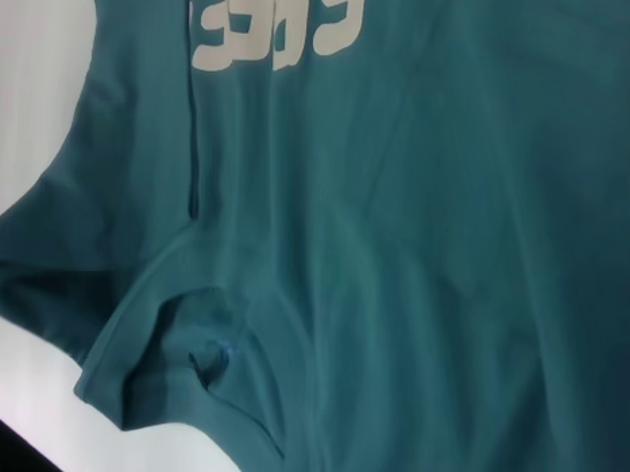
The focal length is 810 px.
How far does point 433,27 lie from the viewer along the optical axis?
29.0cm

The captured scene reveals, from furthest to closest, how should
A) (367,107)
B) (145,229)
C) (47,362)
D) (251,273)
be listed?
(47,362) > (145,229) > (251,273) > (367,107)

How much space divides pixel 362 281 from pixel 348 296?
0.035ft

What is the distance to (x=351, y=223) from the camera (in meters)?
0.321

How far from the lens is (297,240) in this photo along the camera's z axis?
1.157 feet

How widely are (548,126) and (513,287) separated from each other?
0.166 ft

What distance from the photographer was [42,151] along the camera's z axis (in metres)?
0.700

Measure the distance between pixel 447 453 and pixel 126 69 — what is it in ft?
1.130

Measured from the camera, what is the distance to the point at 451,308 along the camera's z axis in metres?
0.272

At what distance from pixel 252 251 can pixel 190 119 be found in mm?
101

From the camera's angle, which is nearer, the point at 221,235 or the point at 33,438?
the point at 221,235

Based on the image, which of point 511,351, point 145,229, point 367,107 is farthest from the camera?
point 145,229

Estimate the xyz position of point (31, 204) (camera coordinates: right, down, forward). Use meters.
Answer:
(-0.174, -0.019, 0.521)

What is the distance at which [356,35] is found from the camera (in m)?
0.329

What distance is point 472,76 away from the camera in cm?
27.2

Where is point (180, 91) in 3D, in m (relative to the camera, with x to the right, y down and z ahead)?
(-0.074, -0.079, 0.457)

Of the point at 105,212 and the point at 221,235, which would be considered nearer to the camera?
the point at 221,235

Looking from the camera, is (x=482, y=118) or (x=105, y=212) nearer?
(x=482, y=118)

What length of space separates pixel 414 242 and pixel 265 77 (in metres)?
0.138

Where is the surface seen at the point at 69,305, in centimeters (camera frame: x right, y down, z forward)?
(-15.4, 4.4, 53.0)

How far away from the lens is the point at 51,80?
68.9cm

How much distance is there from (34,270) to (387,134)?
0.995 ft

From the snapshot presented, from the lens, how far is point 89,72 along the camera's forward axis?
54.9 cm
